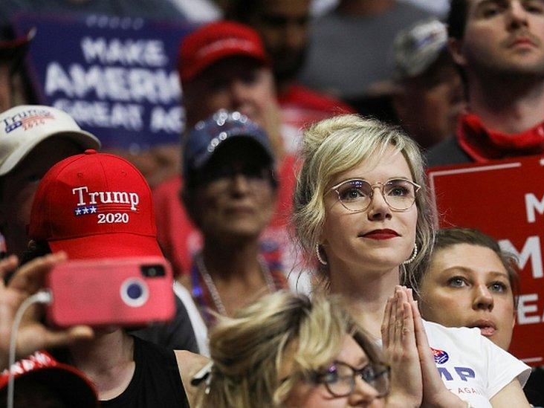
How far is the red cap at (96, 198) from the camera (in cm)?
774.2
